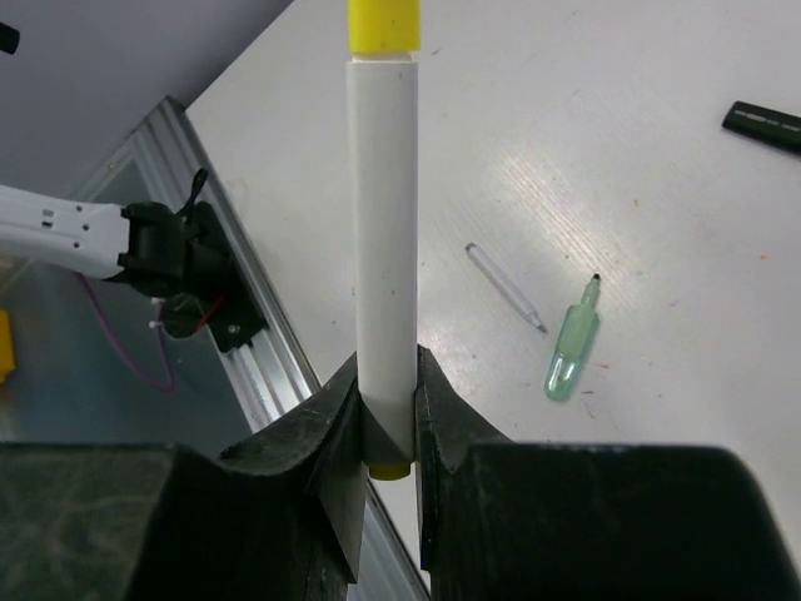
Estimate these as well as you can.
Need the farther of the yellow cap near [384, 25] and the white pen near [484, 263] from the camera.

The white pen, I'd say.

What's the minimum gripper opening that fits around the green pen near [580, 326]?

I'd estimate 0.028 metres.

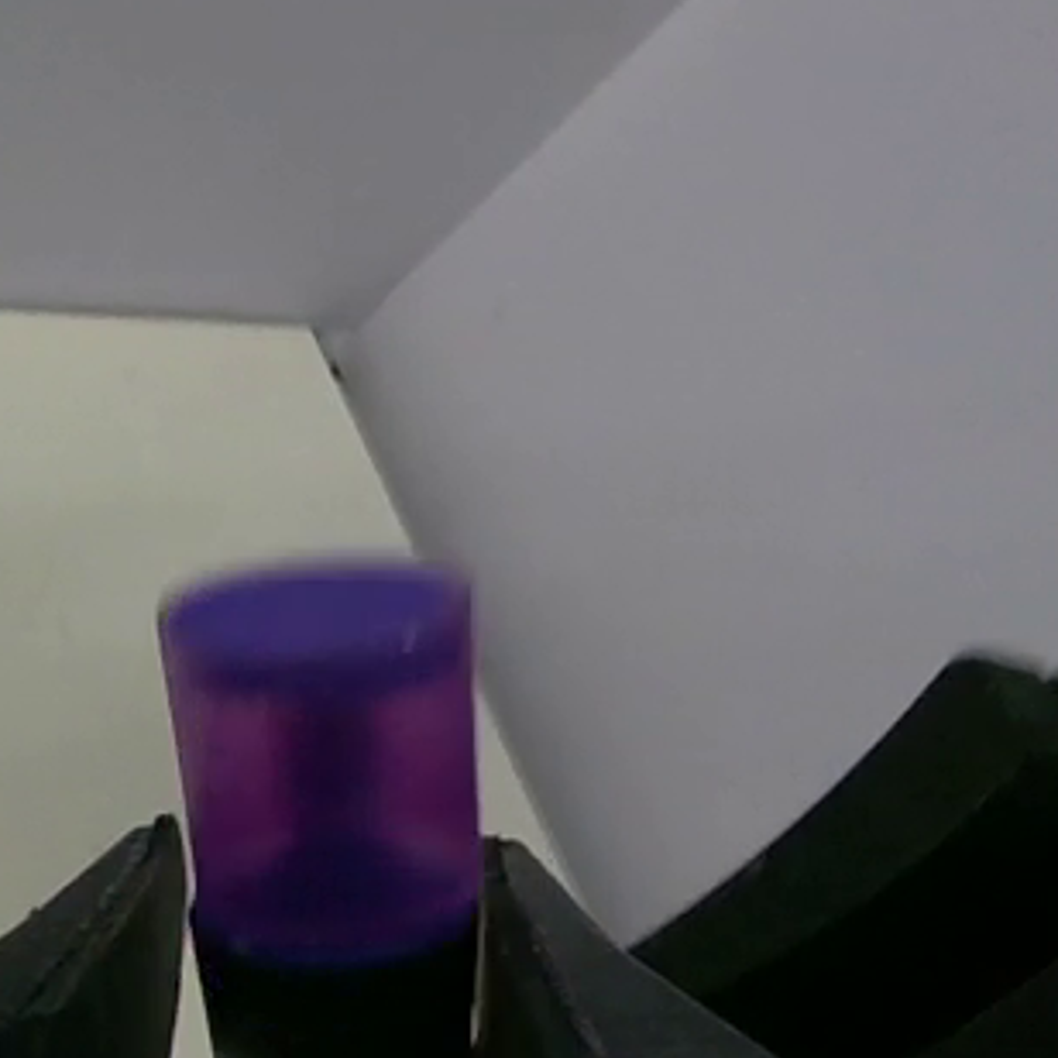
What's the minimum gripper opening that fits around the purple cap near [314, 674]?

I'd estimate 0.025 metres.

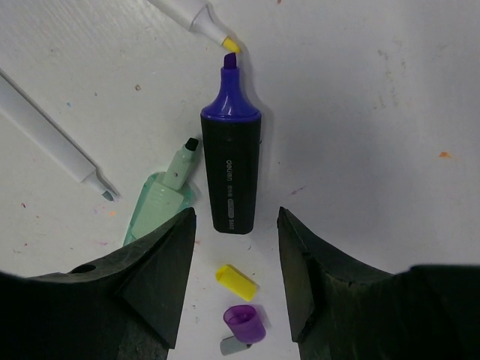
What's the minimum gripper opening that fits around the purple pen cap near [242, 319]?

I'd estimate 0.025 metres.

